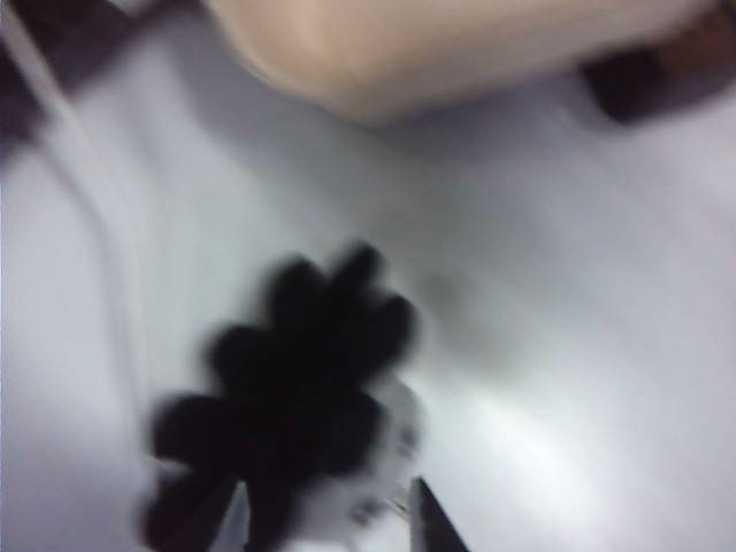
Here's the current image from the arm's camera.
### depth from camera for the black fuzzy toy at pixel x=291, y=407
5.3 inches

